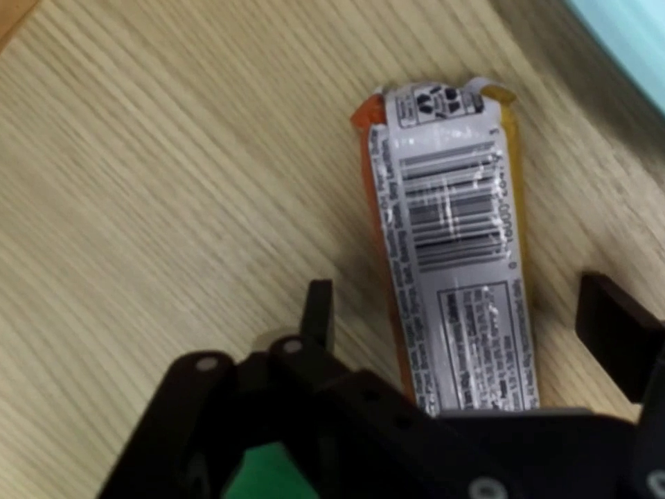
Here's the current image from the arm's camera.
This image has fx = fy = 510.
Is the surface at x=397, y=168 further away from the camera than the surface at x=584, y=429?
Yes
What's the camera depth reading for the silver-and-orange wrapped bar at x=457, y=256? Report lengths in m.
Depth: 0.135 meters.
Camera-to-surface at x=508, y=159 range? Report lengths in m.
It's 0.127 meters away.
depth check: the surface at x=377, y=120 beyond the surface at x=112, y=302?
No
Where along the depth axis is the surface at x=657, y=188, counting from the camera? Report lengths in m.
That's 0.145 meters.
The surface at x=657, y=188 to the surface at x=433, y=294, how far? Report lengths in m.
approx 0.075 meters
